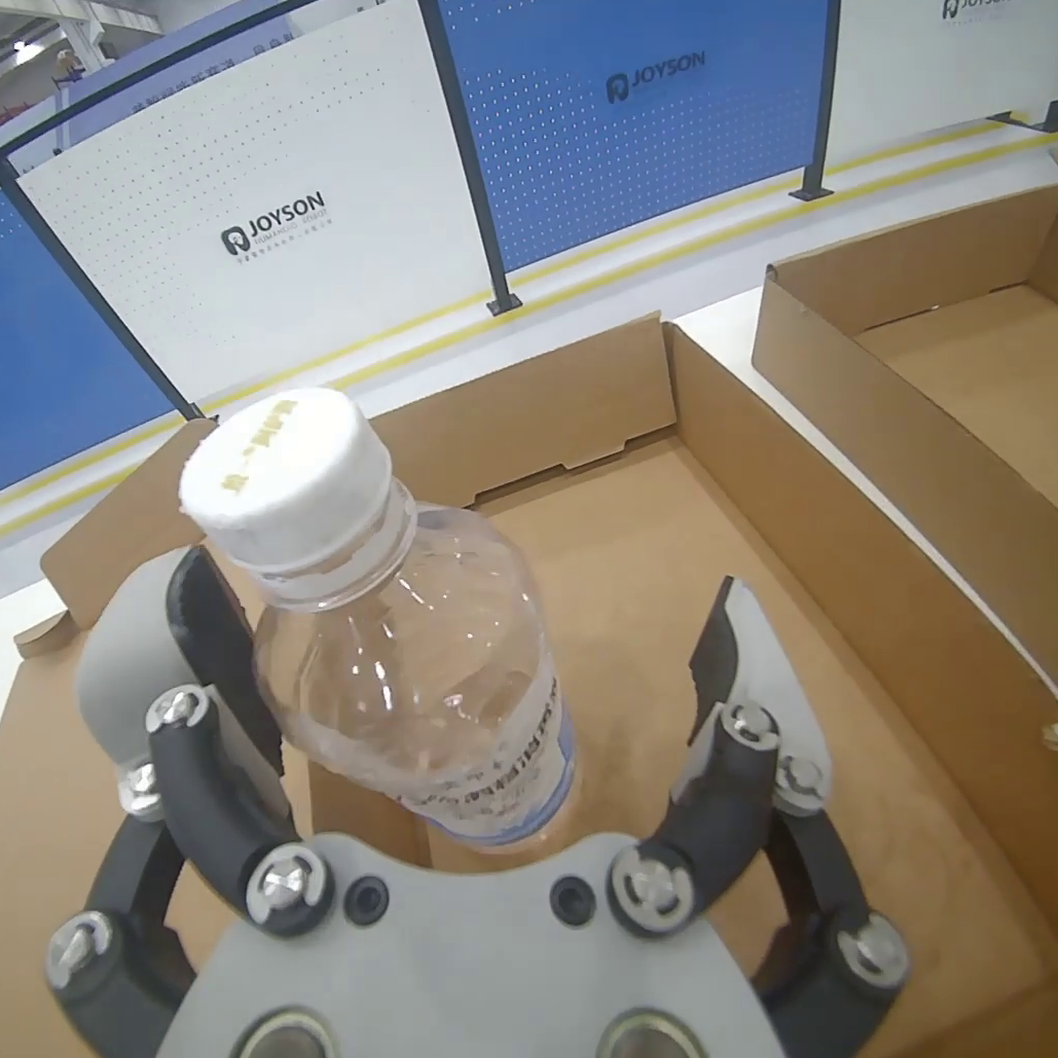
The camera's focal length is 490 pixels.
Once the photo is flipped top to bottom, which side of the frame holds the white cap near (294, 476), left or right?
left
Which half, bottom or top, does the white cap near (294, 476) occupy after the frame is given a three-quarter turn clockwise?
bottom
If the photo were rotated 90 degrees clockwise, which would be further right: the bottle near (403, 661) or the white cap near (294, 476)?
the white cap
